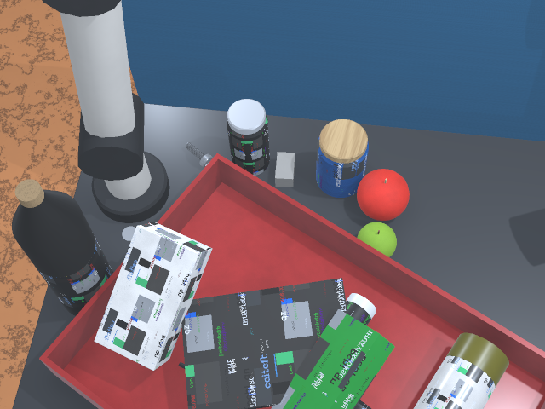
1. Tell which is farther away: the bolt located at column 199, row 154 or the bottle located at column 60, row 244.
Looks like the bolt.
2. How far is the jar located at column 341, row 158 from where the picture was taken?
I'd estimate 1148 millimetres.
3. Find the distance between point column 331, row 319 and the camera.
It's about 1054 millimetres away.
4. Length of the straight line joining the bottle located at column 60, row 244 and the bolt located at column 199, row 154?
~371 millimetres
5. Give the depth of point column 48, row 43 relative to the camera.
I'd say 2573 millimetres.
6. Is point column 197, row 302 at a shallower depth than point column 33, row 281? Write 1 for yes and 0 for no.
1
